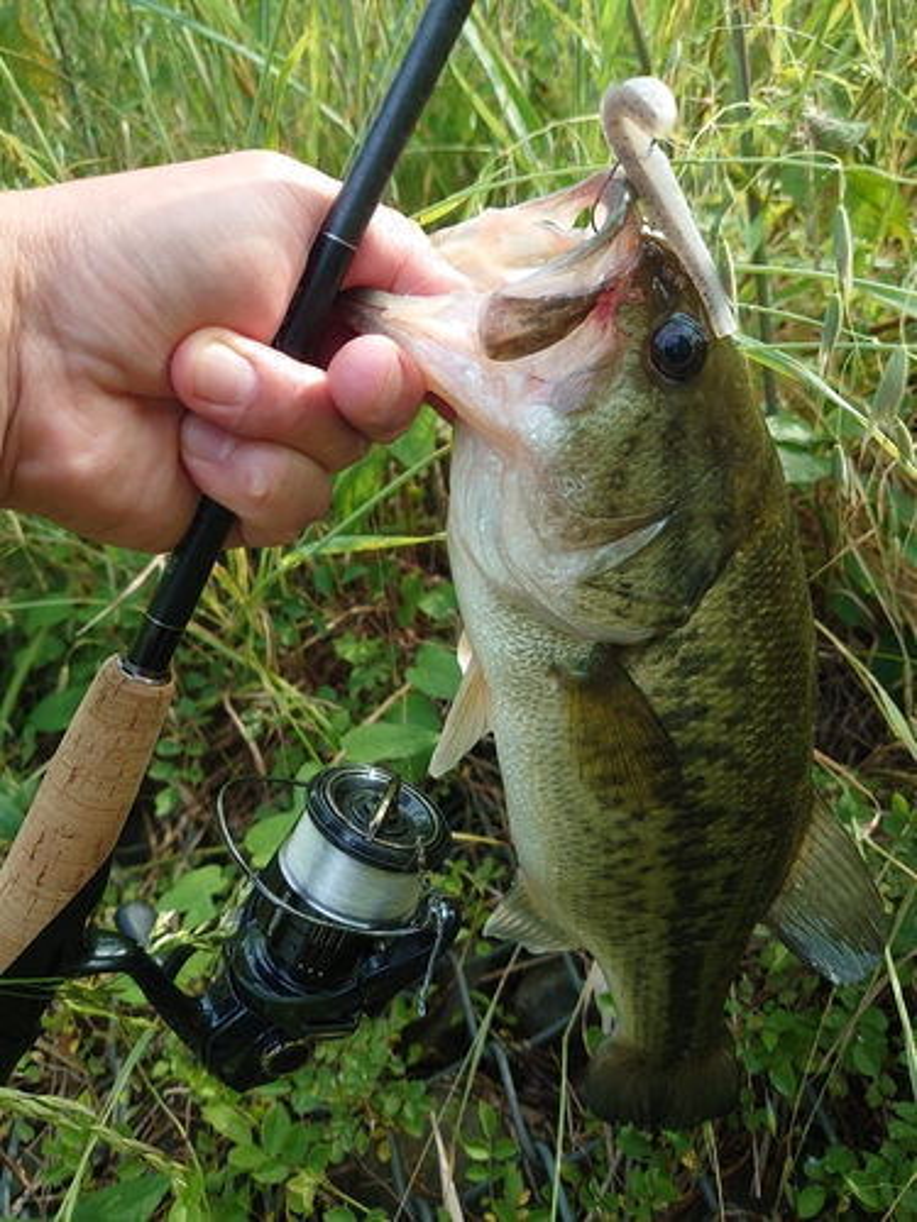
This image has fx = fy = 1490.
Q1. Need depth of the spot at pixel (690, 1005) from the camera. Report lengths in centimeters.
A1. About 60.8 centimeters

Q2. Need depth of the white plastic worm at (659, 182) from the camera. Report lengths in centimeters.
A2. About 44.3 centimeters

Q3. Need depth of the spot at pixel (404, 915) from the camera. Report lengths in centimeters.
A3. About 58.1 centimeters

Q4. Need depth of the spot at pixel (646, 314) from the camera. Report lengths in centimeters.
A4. About 49.8 centimeters

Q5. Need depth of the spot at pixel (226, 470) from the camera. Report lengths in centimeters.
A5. About 55.6 centimeters

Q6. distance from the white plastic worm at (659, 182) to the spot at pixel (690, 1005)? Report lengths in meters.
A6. About 0.335 meters

